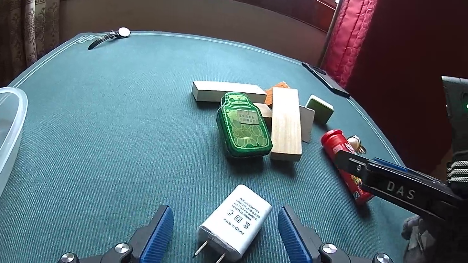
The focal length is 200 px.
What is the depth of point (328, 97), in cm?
38.0
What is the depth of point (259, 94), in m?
0.24
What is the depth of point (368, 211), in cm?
17.6
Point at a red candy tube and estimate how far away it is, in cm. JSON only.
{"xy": [334, 142], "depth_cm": 20.4}
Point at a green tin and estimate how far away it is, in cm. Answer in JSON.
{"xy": [244, 133], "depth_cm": 17.2}
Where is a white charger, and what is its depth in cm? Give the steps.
Position in the image: (233, 225)
Edges: (209, 215), (251, 241)
Size in the image = sqrt((251 - 209)^2 + (241 - 215)^2) = 49 px
Physical size ≈ 2.9 cm
Depth = focal length * physical size / size in the image = 200 * 2.9 / 49 = 11.8 cm
